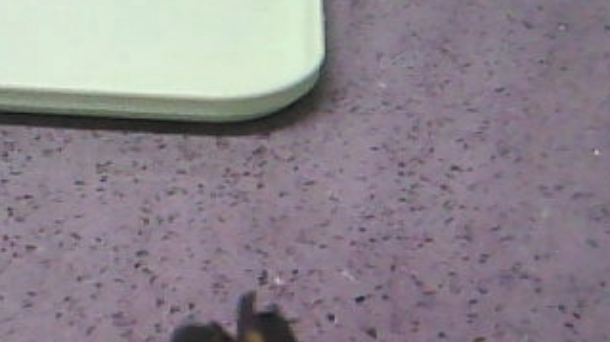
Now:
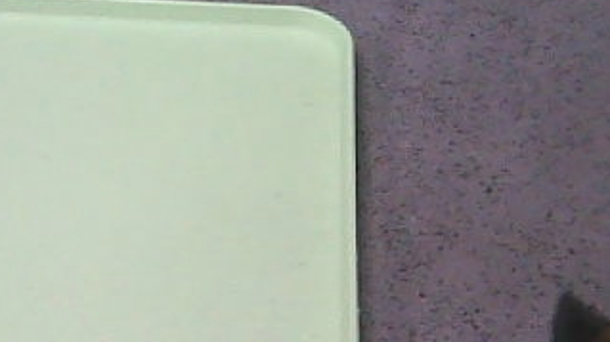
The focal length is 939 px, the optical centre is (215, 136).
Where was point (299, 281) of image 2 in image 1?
[261, 19]
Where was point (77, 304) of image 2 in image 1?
[27, 31]
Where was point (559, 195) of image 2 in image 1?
out of view
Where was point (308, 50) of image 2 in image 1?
out of view
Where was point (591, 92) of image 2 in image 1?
out of view
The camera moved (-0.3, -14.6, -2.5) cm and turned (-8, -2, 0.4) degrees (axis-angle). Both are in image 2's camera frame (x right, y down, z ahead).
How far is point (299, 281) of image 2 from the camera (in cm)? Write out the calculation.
In image 1: (261, 19)
Lens distortion: small
With the camera's turn undone = (261, 19) rotated by (8, 2, -0.4) degrees = (294, -118)
Parallax in y = -118 - 281 = -399 px
Pixels from centre = -118 - 136 = -254 px
Depth = (focal length × move down - pixels from centre × move ahead) / parallax = (939 × (-14.6) - (-254) × (-2.5)) / (-399) = (-13709.4 - 635) / (-399) = -14344.4 / (-399) = 36.0 cm
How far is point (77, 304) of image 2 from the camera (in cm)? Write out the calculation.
In image 1: (27, 31)
Lens distortion: small
With the camera's turn undone = (27, 31) rotated by (8, 2, -0.4) degrees = (55, -102)
Parallax in y = -102 - 304 = -406 px
Pixels from centre = -102 - 136 = -238 px
Depth = (focal length × move down - pixels from centre × move ahead) / parallax = (939 × (-14.6) - (-238) × (-2.5)) / (-406) = (-13709.4 - 595) / (-406) = -14304.4 / (-406) = 35.2 cm
